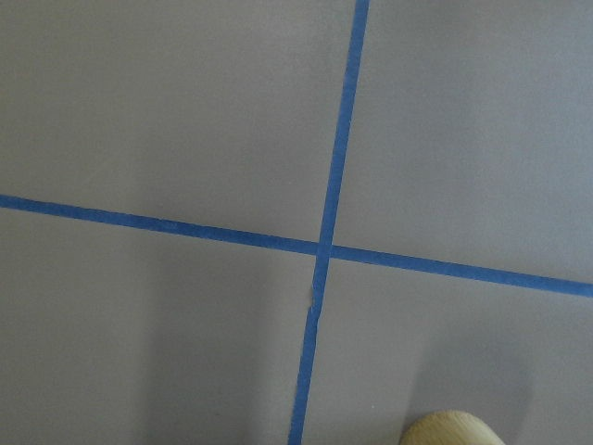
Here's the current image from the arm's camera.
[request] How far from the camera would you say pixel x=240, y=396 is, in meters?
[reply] 0.330
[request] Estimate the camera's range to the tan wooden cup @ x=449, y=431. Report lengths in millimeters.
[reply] 305
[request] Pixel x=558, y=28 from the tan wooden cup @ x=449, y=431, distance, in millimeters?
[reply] 309
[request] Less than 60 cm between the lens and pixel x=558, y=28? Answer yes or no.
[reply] Yes
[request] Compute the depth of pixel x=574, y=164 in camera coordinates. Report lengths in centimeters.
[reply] 32.1
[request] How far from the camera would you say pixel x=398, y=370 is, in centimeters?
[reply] 32.6
